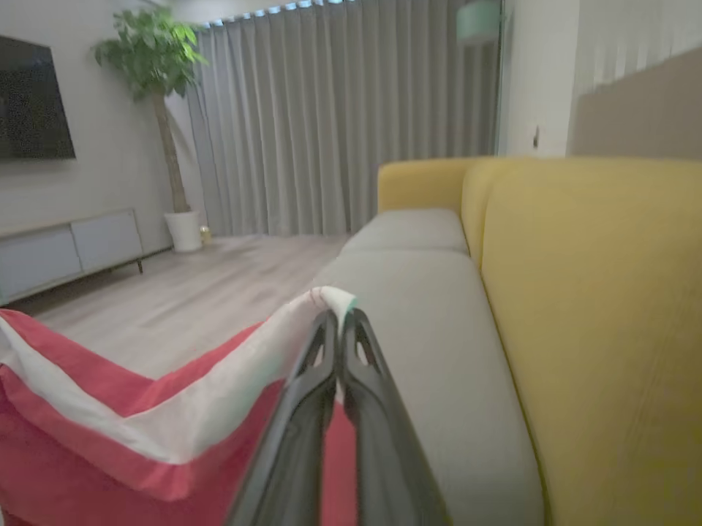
Is the cabinet @ 15,256 less than 0.8m from the camera? Reply YES or NO.
=> NO.
Is the potted plant @ 153,51 less than 1.3m from the camera? Reply YES or NO.
=> NO.
Is the spot at pixel 142,350 less than 0.6m from the camera? Reply YES or NO.
=> NO.
Is the spot at pixel 585,316 less than 0.8m from the camera? Reply YES or NO.
=> YES.
Is the spot at pixel 647,264 less than 0.18m from the camera? Reply YES or NO.
=> NO.
